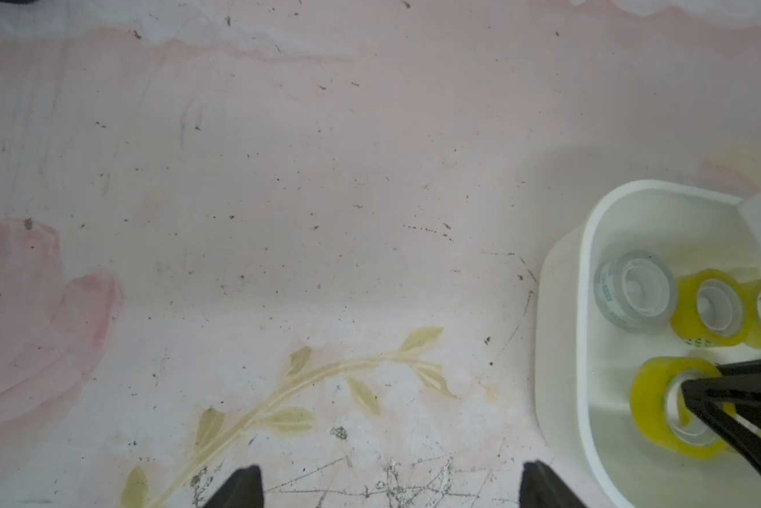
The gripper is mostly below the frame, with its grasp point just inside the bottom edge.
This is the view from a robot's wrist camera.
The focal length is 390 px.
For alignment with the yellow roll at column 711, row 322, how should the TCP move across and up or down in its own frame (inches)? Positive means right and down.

8.5, 2.4

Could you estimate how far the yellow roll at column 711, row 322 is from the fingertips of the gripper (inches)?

10.7

